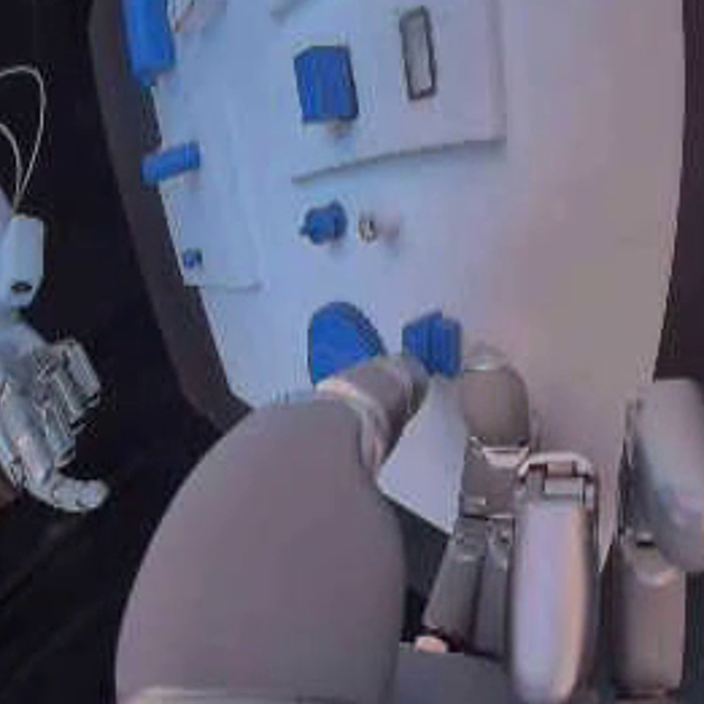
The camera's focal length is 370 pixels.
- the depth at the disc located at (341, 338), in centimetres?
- Roughly 18.2 centimetres
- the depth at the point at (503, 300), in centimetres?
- Roughly 12.4 centimetres
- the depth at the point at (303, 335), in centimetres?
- Roughly 23.6 centimetres
